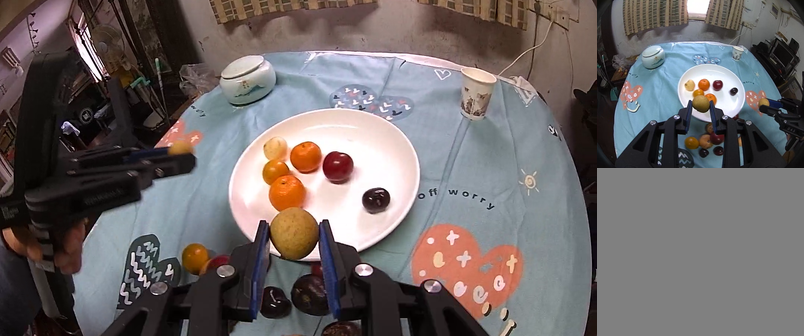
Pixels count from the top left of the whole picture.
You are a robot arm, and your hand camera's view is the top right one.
- How wide is the pale yellow fruit seen at (689,85) from the gripper's point of view?
- 3.8 cm
- Is it the white plate seen at (711,67) or the pale yellow fruit seen at (689,85) that's closer to the camera?
- the pale yellow fruit
- From this photo, how wide is the red plum seen at (717,85)?
- 3.8 cm
- Camera distance of the yellow-brown round fruit seen at (700,105)?
- 11.0 cm
- What's nearer the camera in this picture, the red plum seen at (717,85) or the paper cup seen at (737,53)?
- the red plum
- Measure the straight-line distance from the white plate seen at (711,67) to the paper cup seen at (737,53).
- 21.6 cm
- Using depth, how far is the lidded ceramic jar seen at (653,58) from the dark plum seen at (733,91)?
- 37.6 cm
- I want to know how far the yellow-brown round fruit seen at (700,105) is from the pale yellow fruit seen at (689,85).
- 17.0 cm
